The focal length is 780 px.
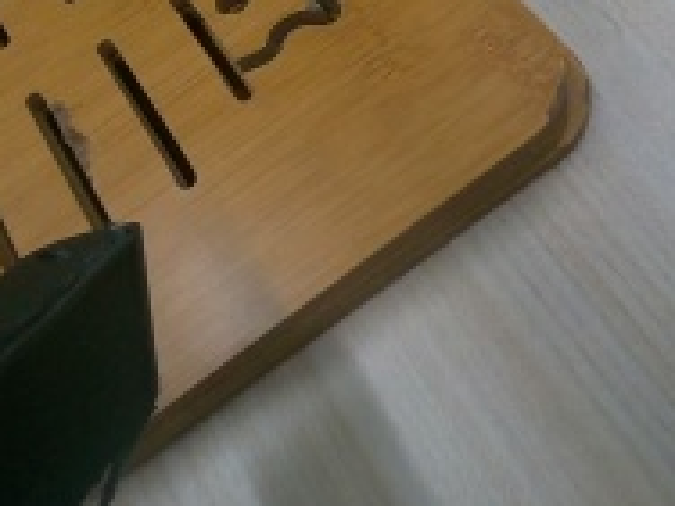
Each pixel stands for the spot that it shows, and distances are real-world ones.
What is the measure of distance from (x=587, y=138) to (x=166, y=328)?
0.232ft

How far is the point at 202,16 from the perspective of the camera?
0.446 feet

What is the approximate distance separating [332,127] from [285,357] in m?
0.04

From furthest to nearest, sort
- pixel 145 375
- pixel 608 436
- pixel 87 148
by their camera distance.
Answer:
pixel 87 148, pixel 608 436, pixel 145 375

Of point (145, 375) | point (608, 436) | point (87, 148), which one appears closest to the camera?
point (145, 375)

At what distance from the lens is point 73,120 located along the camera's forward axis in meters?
0.14

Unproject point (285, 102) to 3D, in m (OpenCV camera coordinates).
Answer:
(-0.008, -0.024, 0.124)

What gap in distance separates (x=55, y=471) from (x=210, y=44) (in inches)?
3.42

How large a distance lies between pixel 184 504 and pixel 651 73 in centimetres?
9.8

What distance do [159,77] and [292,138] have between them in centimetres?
2.8

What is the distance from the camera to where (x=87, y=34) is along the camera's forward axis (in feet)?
0.47

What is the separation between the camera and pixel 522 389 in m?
0.11

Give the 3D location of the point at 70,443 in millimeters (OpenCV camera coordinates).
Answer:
(-23, 16, 72)

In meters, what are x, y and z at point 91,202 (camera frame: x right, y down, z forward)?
(-0.039, -0.008, 0.131)

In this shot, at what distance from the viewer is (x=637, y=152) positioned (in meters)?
0.12

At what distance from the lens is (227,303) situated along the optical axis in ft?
0.38

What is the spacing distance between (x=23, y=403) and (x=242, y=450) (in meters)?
0.06

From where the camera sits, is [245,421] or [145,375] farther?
[245,421]

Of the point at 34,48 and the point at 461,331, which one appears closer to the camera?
the point at 461,331

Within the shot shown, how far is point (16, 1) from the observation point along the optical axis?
15.0 cm

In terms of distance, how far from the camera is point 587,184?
11.8 cm

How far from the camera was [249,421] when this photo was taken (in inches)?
4.78

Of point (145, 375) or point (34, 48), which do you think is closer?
point (145, 375)
